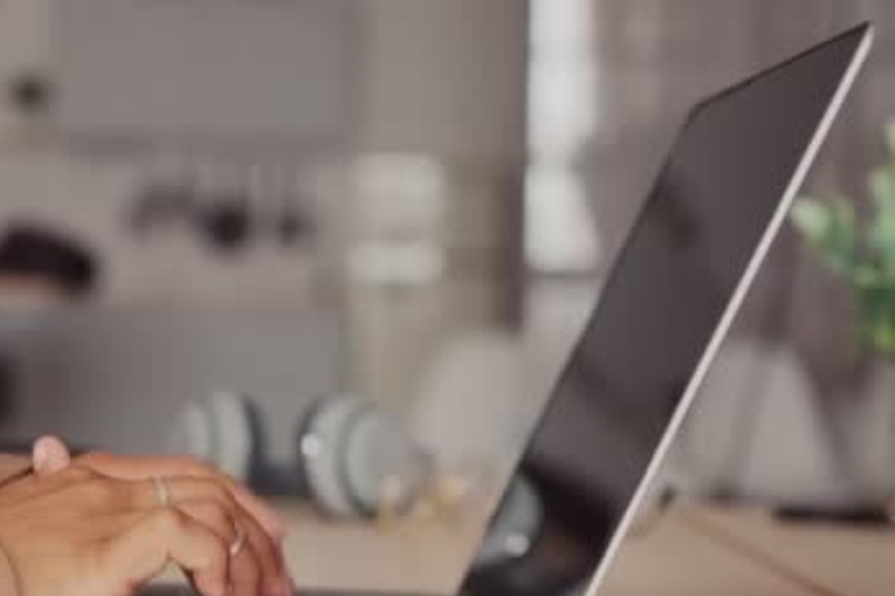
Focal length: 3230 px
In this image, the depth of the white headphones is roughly one hundred seventy centimetres.
